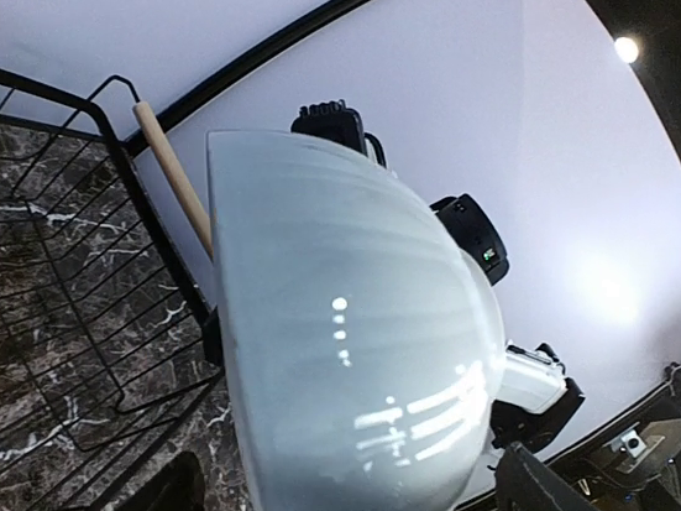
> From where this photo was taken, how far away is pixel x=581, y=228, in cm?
70.9 centimeters
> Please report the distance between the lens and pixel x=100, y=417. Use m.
0.367 meters
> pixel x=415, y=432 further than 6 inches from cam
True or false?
false
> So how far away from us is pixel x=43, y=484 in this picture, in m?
0.260 meters
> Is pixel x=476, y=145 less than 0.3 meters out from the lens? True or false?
false
